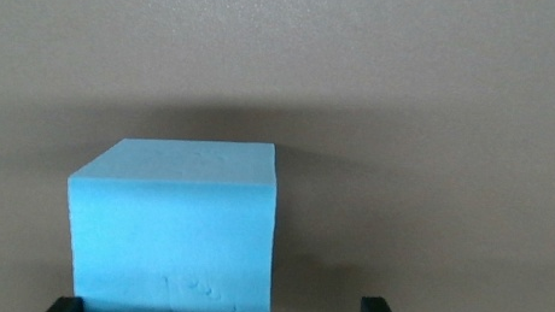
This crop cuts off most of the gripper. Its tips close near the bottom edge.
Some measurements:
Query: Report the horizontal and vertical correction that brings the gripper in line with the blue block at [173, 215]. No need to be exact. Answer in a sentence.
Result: Move the gripper 1 cm to the left and 4 cm up.
